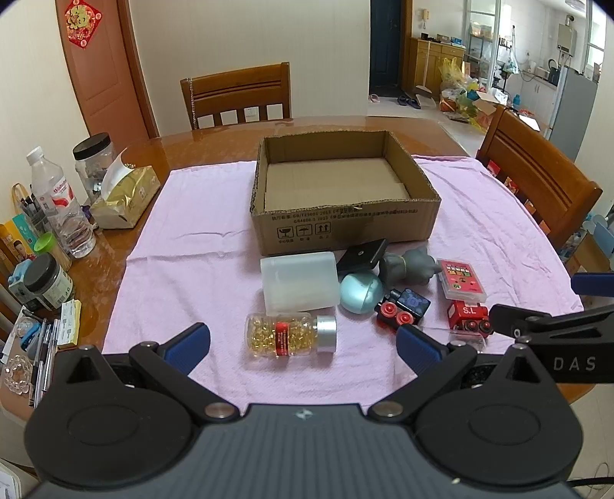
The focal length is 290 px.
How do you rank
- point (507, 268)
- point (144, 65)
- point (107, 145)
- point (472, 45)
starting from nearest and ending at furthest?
1. point (507, 268)
2. point (107, 145)
3. point (144, 65)
4. point (472, 45)

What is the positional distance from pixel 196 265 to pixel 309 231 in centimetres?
16.7

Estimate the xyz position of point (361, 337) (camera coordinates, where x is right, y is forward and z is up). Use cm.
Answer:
(6.3, 30.5, -8.9)

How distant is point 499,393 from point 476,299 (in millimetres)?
278

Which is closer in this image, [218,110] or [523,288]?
[523,288]

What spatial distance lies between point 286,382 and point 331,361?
0.052m

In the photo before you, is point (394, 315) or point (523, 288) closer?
point (394, 315)

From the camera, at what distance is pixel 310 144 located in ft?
1.697

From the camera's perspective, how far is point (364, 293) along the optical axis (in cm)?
31.9

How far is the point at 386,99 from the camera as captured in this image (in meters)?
3.086

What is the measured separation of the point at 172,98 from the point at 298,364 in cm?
232.0

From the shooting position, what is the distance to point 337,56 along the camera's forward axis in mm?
1722

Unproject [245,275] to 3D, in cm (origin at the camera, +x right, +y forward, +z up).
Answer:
(-7.7, 37.0, -2.4)

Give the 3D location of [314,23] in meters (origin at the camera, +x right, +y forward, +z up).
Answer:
(0.077, 1.518, 1.640)

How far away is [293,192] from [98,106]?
1708 mm

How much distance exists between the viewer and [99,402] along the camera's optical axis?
0.049 meters

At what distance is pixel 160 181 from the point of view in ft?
1.812

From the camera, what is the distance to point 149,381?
0.236 feet

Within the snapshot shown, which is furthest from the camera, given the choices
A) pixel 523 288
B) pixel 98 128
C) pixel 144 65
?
pixel 144 65

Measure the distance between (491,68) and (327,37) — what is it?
8.743 ft

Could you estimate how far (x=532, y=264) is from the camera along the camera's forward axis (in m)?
0.350

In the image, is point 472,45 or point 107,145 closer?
point 107,145

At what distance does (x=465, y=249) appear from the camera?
38.4cm
